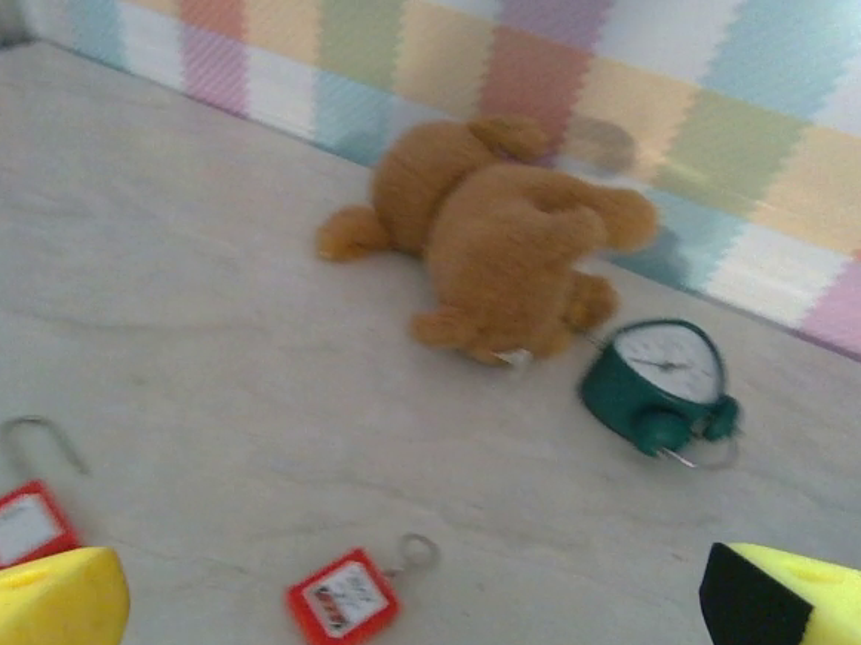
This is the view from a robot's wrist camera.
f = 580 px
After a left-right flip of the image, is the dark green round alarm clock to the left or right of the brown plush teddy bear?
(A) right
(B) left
B
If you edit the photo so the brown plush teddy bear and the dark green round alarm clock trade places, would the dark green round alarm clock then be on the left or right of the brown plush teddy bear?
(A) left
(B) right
A
